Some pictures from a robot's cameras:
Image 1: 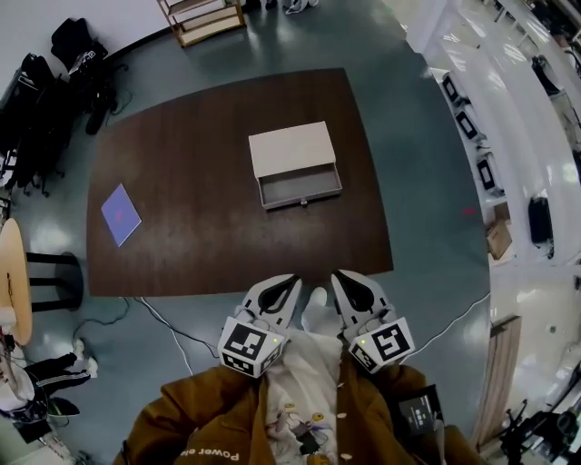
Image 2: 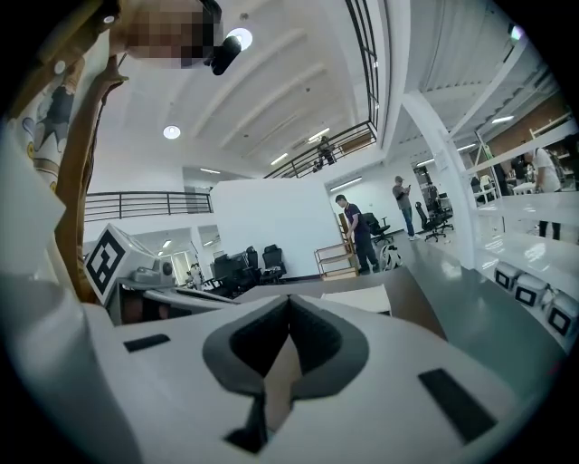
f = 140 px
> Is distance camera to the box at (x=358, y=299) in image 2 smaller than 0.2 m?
no
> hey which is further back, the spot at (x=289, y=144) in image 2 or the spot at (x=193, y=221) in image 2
the spot at (x=289, y=144) in image 2
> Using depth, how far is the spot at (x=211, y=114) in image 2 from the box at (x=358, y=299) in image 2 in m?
7.00 m
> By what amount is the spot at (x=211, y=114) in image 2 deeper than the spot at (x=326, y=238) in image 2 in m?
1.14 m
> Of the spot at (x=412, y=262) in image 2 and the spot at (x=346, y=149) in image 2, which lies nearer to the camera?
the spot at (x=412, y=262) in image 2
